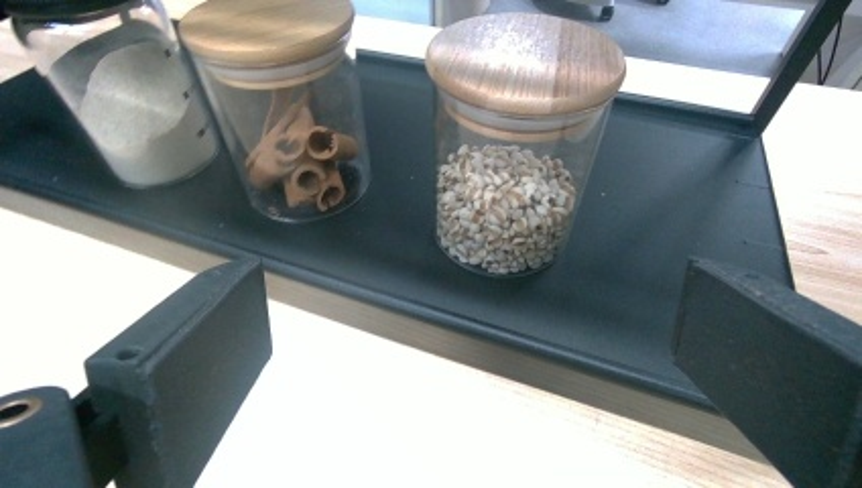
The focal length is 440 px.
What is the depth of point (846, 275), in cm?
19.5
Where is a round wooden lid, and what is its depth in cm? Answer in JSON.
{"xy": [531, 66], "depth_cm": 14.0}
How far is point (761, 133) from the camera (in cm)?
26.2
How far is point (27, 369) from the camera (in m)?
0.169
